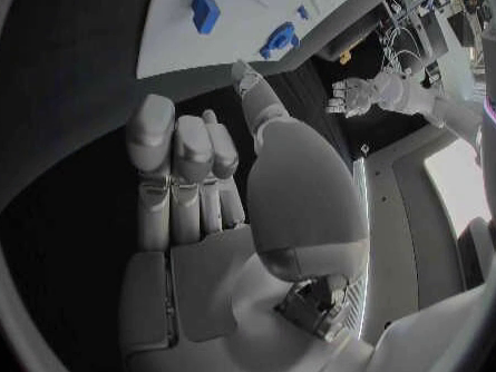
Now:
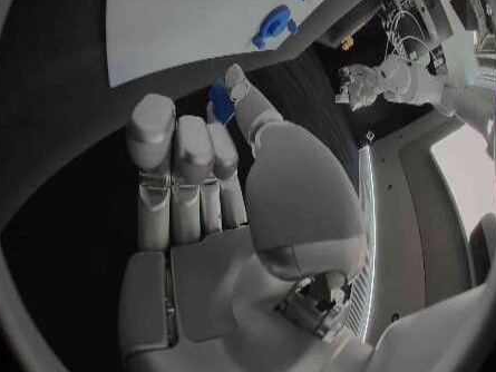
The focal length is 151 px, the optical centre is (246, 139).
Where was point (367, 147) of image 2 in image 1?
[361, 160]
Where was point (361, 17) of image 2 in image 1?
[359, 33]
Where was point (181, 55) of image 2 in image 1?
[199, 58]
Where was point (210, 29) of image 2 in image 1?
[226, 39]
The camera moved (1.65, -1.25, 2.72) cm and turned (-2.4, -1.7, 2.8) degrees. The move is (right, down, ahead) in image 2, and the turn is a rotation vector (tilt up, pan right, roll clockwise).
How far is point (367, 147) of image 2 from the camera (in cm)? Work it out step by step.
Match in image 1: (361, 160)
Lens distortion: too large to triangulate
Depth by eye ~ 257.6 cm
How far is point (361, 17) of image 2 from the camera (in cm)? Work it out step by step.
Match in image 1: (359, 33)
Lens distortion: too large to triangulate
Depth by eye ~ 90.7 cm
